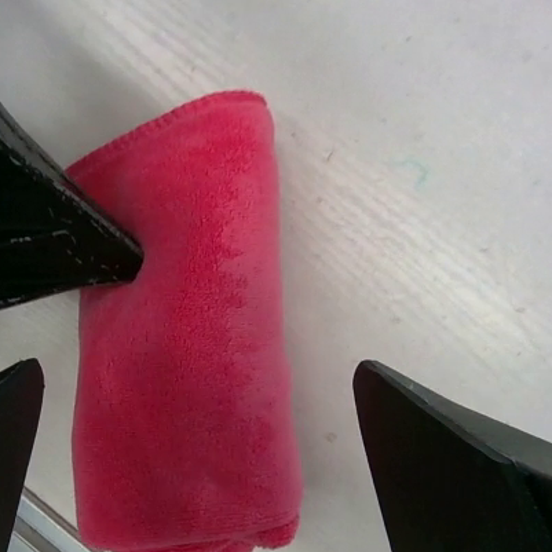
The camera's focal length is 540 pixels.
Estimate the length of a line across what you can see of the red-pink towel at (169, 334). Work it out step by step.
Actual size: about 7.7 cm
Edge pixels: (80, 342), (283, 326)
Size in the image = sqrt((283 - 80)^2 + (342 - 326)^2) = 204 px
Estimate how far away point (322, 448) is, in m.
0.24
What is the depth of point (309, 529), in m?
0.25
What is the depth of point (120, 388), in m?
0.19
